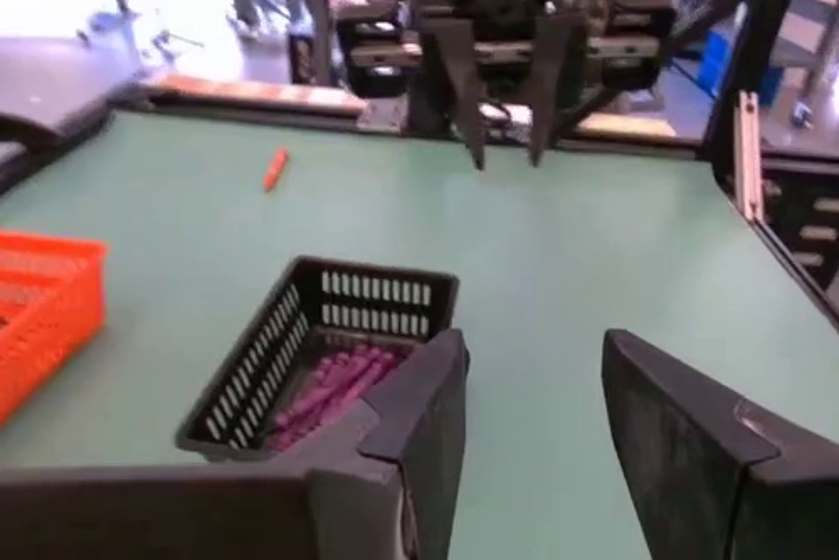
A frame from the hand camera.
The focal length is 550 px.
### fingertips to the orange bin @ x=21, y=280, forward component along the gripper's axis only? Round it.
Looking down the gripper's axis, the fingertips are behind the orange bin @ x=21, y=280 by 23 cm.

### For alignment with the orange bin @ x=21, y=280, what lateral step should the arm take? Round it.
The off-center distance of the orange bin @ x=21, y=280 from the gripper centerline is 32 cm left.

